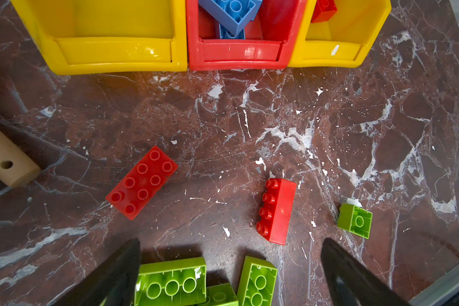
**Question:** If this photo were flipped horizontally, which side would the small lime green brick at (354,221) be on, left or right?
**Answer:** left

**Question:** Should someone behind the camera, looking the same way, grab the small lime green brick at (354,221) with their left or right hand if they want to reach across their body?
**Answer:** left

